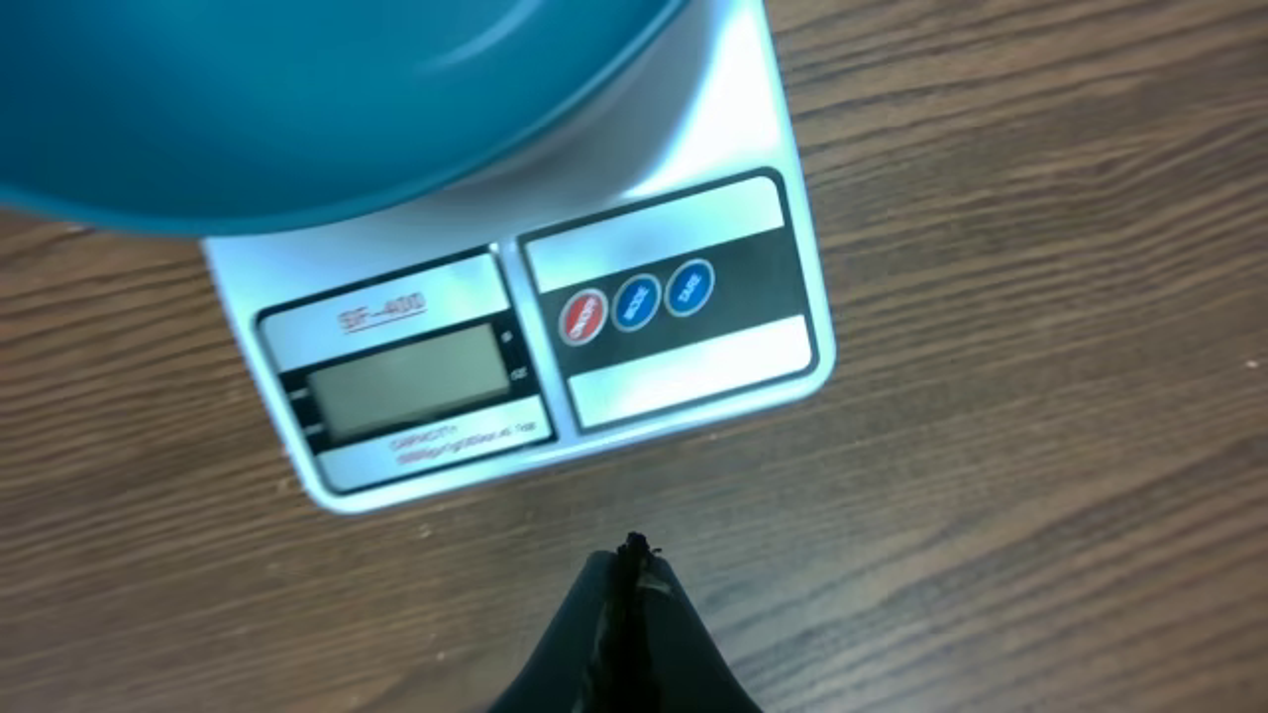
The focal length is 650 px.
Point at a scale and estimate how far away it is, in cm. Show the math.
Location: (569, 309)
Edges: (237, 339), (803, 184)
Size in the image = √((803 − 237)² + (339 − 184)²) = 587 px
True size ≈ 15.3 cm
Distance = focal length × true size ÷ size in the image = 650 × 15.3 ÷ 587 = 16.9 cm
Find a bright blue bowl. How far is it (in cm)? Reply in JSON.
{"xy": [212, 117], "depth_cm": 13.4}
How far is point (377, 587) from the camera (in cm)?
20.1
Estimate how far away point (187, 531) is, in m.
0.199
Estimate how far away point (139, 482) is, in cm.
19.7
